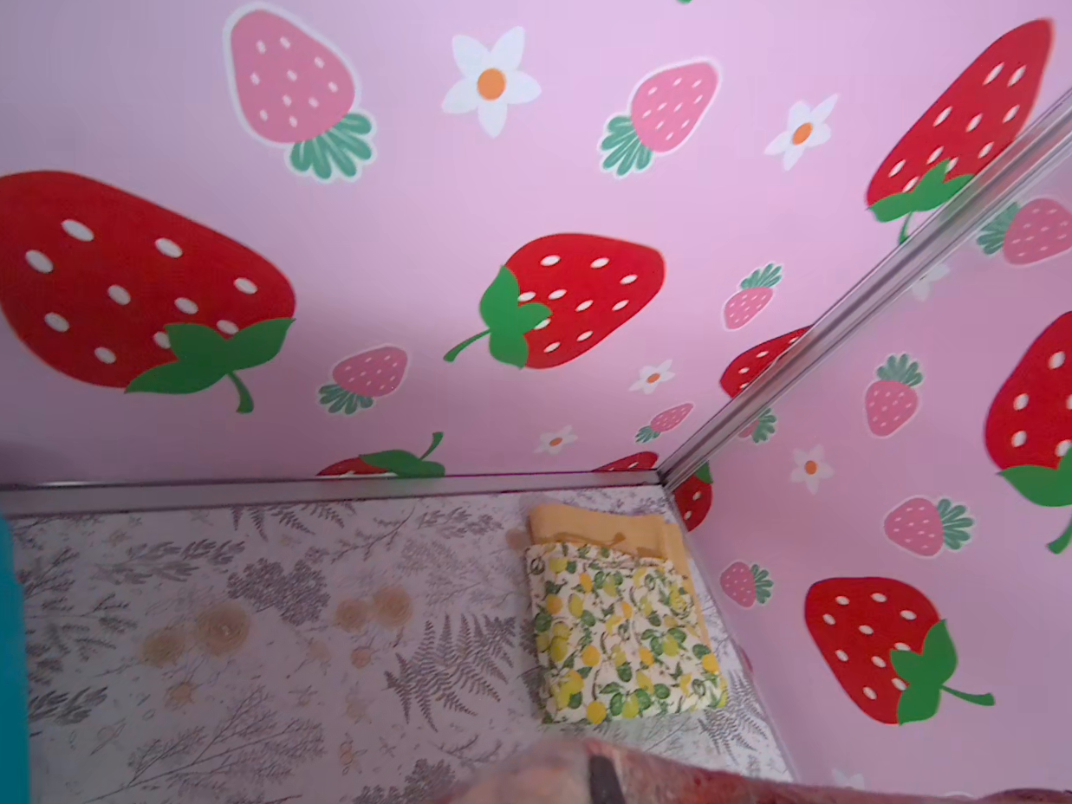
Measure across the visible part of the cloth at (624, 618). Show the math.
True span ≈ 18.7 cm
Edges: (616, 549), (637, 716)
Apparent span = √((637 − 616)² + (716 − 549)²) = 168 px
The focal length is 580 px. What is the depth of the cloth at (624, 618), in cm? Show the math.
Distance from the camera = focal length × true span ÷ apparent span = 580 × 18.7 ÷ 168 = 64.6 cm
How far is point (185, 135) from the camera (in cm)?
32.5
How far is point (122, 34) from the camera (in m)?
0.280
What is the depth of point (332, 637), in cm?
53.6
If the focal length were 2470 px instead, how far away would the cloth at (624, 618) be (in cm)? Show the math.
Distance from the camera = focal length × true span ÷ apparent span = 2470 × 18.7 ÷ 168 = 274.9 cm
